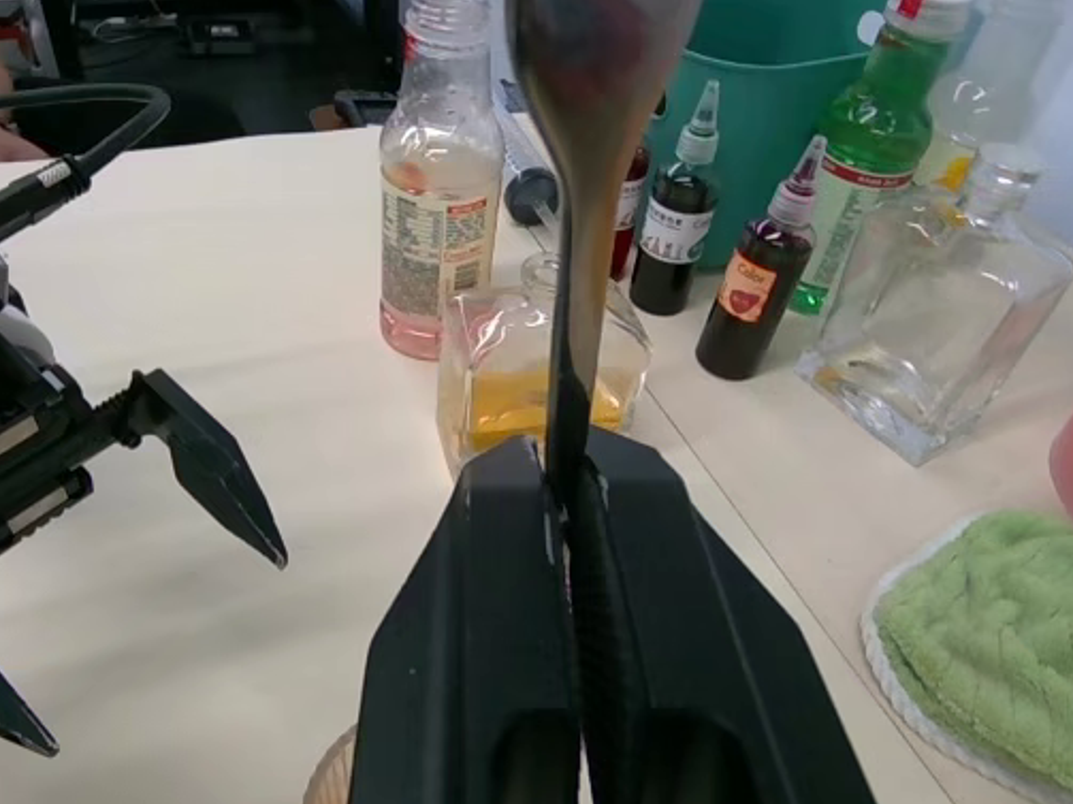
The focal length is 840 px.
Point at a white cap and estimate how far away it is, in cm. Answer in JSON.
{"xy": [926, 7], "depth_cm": 42.6}
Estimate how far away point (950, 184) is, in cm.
50.0
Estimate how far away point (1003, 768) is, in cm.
32.3
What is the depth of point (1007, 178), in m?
0.388
